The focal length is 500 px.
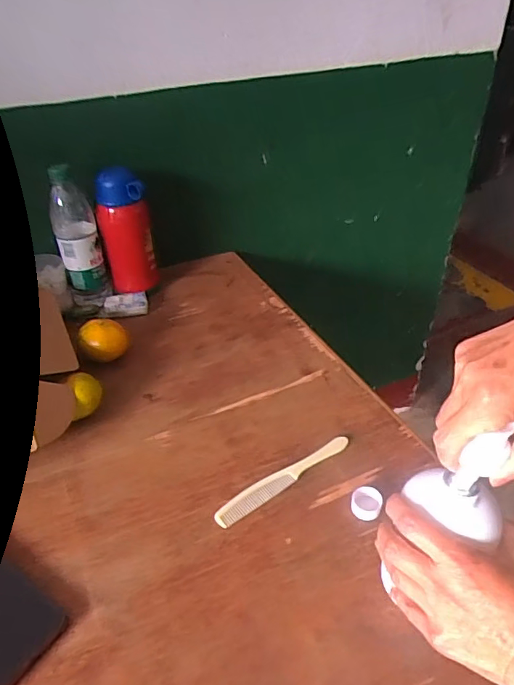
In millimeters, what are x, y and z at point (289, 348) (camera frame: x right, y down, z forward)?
(47, 9, 729)

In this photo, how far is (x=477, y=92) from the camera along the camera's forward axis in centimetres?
101.1

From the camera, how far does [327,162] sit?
965mm

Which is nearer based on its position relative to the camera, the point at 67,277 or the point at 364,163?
the point at 67,277

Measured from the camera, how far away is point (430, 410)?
1.600 metres

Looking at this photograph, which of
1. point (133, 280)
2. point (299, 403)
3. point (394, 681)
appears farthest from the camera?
point (133, 280)

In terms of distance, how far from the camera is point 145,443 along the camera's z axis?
593 mm

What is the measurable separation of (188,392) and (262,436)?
0.125 metres

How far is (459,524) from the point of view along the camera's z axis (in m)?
0.366

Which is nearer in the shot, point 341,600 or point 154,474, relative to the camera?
point 341,600

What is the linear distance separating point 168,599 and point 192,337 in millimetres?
387

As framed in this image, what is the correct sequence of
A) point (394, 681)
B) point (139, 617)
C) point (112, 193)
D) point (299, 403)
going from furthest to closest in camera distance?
point (112, 193)
point (299, 403)
point (139, 617)
point (394, 681)

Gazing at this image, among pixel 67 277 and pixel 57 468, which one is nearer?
pixel 57 468

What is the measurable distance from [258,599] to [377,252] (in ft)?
2.867

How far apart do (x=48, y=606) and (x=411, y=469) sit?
38.6cm

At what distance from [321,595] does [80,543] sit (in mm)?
239

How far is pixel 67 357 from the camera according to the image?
66.5cm

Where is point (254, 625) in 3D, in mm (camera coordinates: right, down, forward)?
(-2, 244, 432)

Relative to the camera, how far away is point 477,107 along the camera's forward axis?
103.7cm

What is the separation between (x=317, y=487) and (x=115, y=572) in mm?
219

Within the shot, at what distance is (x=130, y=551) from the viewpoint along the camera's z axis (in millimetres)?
486

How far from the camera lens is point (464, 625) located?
0.327 m

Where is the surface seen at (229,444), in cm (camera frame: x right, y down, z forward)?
(-3.3, 12.0, 58.9)
